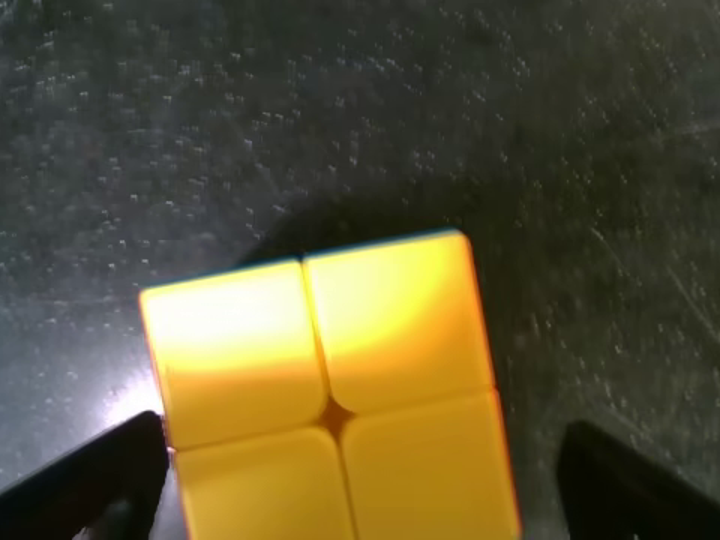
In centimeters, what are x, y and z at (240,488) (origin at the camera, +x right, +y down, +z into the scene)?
(-1.8, 3.3, 7.3)

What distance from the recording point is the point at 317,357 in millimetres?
74

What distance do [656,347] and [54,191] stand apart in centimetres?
15.8

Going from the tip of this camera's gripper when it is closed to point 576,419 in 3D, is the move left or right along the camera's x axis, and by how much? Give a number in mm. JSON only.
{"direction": "right", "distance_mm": 55}

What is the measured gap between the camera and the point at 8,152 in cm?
12.2

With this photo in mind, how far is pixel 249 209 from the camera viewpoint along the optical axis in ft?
0.404

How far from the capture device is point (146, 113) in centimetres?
12.3

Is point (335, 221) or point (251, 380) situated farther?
point (335, 221)

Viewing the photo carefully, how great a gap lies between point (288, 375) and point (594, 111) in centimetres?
10.5

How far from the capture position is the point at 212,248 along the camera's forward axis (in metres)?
0.123

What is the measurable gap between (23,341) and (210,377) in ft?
0.257

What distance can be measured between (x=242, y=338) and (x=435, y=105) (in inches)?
3.22

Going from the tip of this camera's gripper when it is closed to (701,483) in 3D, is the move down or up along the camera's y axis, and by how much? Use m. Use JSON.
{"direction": "down", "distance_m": 0.024}

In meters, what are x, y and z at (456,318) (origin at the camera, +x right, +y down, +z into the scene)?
(0.015, 0.007, 0.074)

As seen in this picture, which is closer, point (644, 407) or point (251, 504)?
point (251, 504)

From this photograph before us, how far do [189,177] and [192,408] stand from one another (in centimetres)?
6.8

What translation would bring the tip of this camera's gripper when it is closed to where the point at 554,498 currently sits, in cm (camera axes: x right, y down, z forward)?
(4.9, 2.8, 2.6)

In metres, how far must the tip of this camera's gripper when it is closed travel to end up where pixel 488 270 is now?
0.051

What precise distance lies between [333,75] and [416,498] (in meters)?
0.099

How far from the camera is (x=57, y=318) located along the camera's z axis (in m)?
0.122

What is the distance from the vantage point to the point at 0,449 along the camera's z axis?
121mm

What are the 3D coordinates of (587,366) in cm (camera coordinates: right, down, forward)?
(5.9, 2.5, 12.6)

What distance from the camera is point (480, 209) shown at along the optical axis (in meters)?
0.125

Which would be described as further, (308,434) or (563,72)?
(563,72)

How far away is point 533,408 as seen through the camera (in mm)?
125
